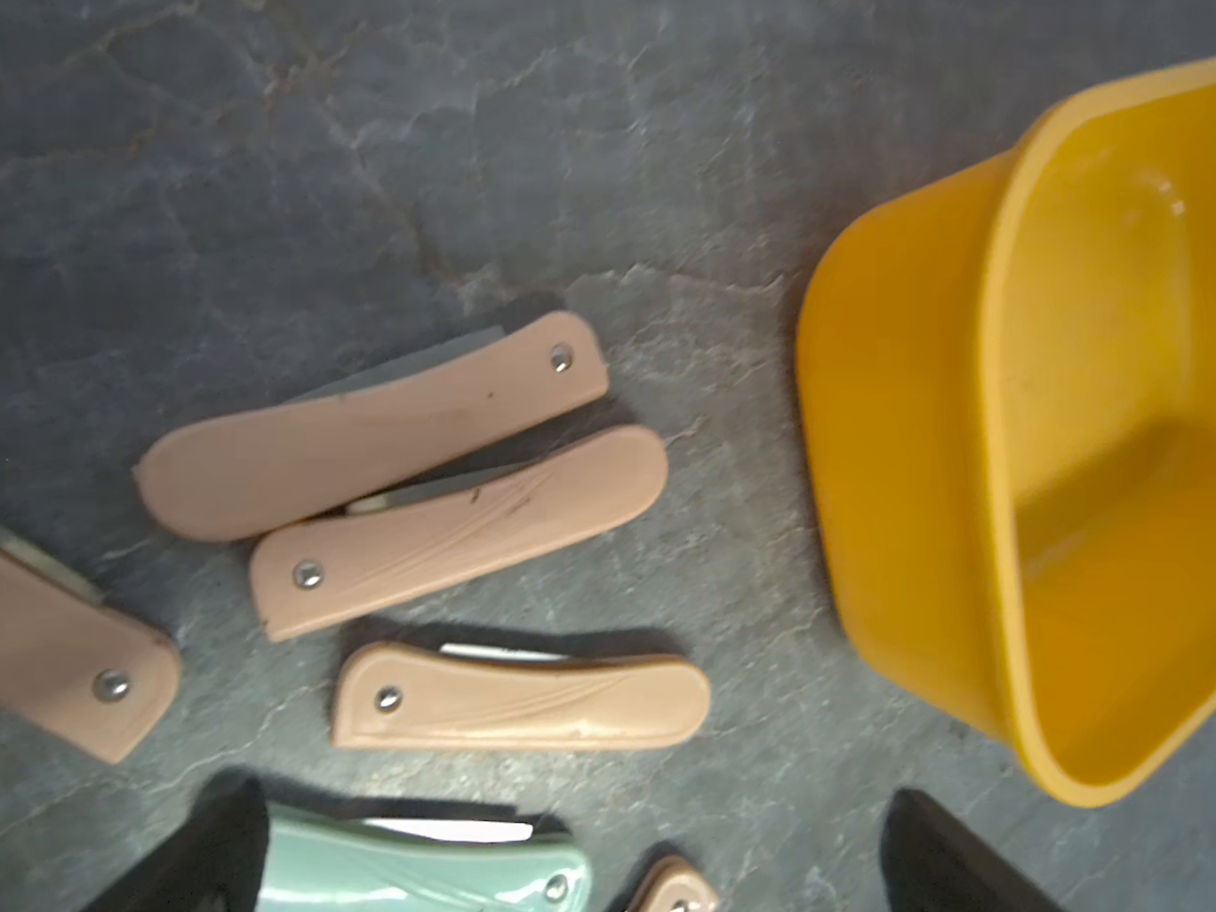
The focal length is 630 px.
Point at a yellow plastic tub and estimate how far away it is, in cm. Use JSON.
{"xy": [1106, 333], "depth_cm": 25.4}
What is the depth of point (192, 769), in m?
0.132
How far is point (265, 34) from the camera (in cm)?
12.6
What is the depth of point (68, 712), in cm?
11.5
